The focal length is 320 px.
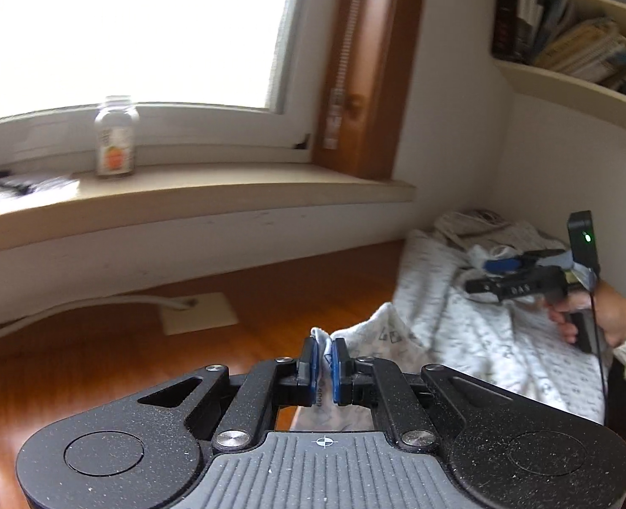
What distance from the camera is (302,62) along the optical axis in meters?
0.411

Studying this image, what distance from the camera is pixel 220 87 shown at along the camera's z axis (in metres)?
0.380

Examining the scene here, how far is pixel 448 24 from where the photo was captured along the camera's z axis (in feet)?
1.383

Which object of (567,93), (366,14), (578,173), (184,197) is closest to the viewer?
(184,197)

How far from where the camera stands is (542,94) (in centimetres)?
63.0

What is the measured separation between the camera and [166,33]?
29.2 centimetres

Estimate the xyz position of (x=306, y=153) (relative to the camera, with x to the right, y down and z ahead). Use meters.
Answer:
(-0.011, -0.159, 0.483)

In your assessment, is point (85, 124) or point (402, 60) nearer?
point (85, 124)

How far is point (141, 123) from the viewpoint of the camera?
305mm

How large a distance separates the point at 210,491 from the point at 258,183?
28.1 centimetres

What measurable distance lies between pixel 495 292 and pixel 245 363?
0.282m

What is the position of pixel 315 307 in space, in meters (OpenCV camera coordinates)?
(0.003, 0.054, 0.324)

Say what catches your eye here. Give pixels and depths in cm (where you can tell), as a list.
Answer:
- white outlet plate (198, 314): 27.7 cm
- pale grey printed garment (466, 339): 29.1 cm
- wooden floor (86, 360): 19.4 cm
- window sill (234, 196)
- bookshelf (580, 52)
- small bottle (115, 137): 24.6 cm

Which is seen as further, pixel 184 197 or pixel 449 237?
pixel 449 237

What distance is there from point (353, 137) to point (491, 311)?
30.1 cm

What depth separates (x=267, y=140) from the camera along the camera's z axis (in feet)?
1.417

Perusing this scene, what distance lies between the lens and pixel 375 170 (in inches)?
17.32

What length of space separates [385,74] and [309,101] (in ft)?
0.411
